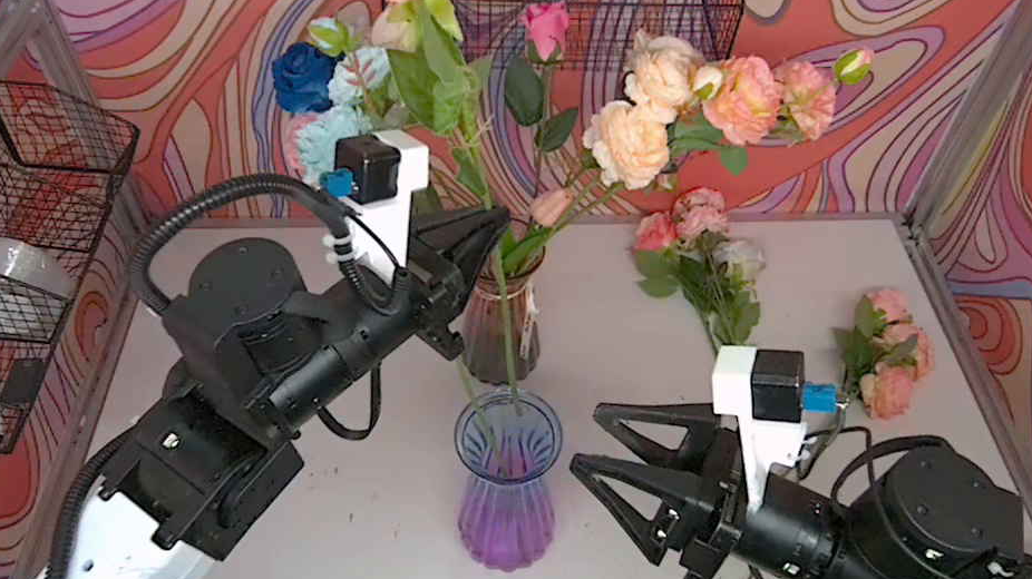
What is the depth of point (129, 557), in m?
0.419
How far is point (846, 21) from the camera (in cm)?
105.0
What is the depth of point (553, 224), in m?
0.845
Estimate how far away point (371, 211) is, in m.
0.461
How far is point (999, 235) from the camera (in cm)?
110.7
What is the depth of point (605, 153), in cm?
73.1
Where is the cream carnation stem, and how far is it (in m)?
(628, 141), 0.716 m
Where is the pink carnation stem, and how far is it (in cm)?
(751, 102), 70.6 cm
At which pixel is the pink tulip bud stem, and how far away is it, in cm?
(546, 208), 83.2 cm
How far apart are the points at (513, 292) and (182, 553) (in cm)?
55.6
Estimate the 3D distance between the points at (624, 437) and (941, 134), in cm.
91.6
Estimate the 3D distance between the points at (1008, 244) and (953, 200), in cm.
15.0
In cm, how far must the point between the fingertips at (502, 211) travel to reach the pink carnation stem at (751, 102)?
28.0
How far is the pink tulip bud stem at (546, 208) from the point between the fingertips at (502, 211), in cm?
27.3
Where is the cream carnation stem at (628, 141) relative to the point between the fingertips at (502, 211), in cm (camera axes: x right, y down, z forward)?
11.1, -7.7, 15.0
